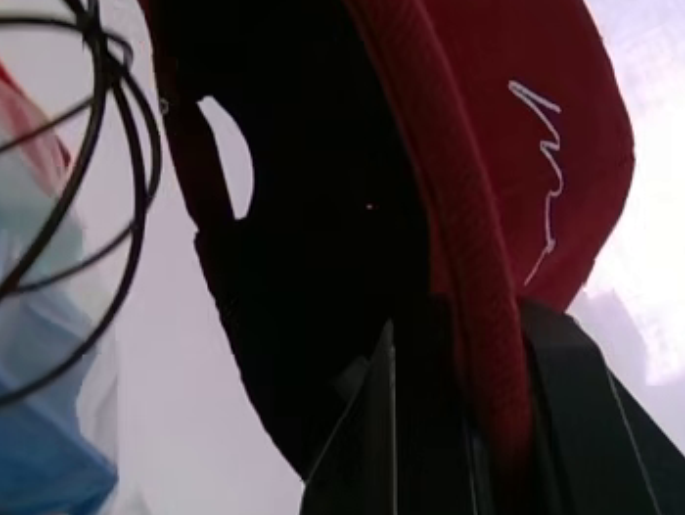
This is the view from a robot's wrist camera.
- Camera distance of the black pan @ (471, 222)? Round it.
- Black pan not visible
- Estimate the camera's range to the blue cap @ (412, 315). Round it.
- Not in frame
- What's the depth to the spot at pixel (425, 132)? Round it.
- 7 cm
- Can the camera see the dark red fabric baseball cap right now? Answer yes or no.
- Yes
